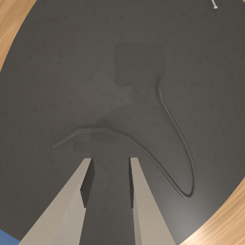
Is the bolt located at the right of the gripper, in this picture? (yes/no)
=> yes
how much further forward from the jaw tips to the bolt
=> roughly 0.048 meters
